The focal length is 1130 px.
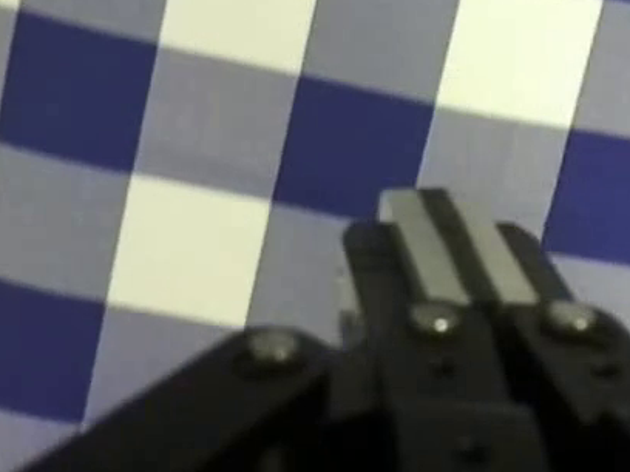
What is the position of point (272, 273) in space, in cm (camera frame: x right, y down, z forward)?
(-1.4, 1.2, 36.3)

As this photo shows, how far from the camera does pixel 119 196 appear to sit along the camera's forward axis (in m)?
0.349

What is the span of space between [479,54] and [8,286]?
0.164 meters

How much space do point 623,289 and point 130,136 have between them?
167mm

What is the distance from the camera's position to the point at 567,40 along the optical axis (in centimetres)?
35.4

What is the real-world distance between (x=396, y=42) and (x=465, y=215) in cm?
19.1

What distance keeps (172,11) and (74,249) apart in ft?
0.264

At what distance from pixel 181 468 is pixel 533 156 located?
27.7 cm

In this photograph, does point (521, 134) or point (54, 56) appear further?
point (521, 134)

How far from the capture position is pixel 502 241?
156mm

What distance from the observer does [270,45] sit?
1.122ft

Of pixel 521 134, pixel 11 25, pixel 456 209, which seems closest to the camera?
pixel 456 209

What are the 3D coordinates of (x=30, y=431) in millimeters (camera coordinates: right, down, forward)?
(-93, 63, 367)

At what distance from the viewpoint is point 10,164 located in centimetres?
34.2

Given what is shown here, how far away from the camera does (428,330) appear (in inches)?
5.11

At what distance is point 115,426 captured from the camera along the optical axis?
0.353ft

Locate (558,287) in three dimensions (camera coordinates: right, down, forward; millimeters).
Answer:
(30, 6, 144)

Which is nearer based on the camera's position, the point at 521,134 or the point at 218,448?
the point at 218,448

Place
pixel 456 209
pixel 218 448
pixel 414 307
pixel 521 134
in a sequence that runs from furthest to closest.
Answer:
pixel 521 134 → pixel 456 209 → pixel 414 307 → pixel 218 448

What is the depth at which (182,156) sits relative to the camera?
0.348 metres

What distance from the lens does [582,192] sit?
1.208 ft

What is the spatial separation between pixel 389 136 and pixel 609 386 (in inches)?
9.35

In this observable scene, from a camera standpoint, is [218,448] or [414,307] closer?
[218,448]
